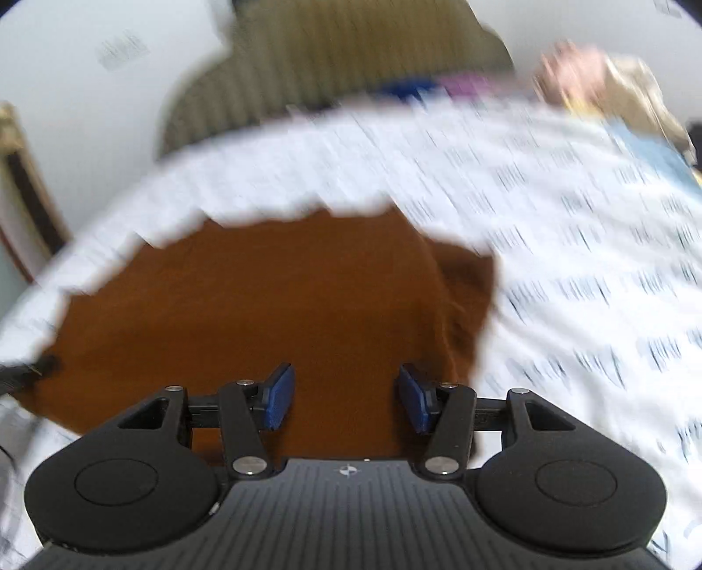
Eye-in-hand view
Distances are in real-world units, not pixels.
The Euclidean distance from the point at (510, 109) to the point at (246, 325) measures 606 millimetres.
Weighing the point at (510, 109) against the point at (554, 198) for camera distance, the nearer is the point at (554, 198).
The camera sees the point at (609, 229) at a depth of 229 millimetres.
